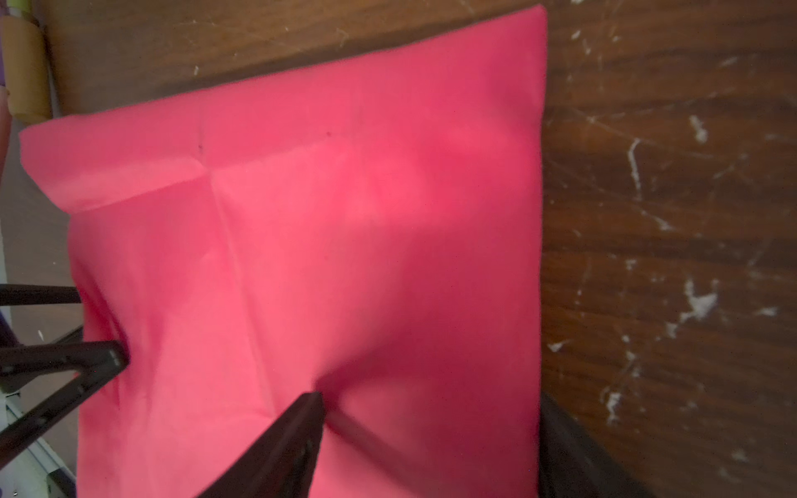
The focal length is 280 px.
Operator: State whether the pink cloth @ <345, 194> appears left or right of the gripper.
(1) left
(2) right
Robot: 1
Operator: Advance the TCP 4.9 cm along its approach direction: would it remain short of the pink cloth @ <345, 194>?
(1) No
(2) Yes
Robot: 1
